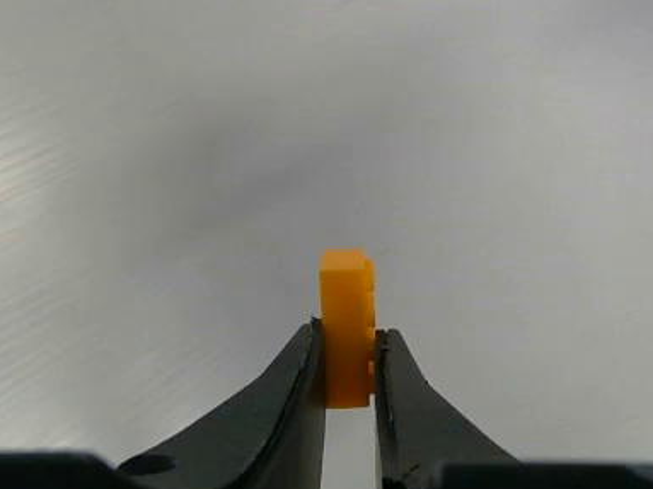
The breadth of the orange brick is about 1.1cm.
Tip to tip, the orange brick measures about 3.4cm.
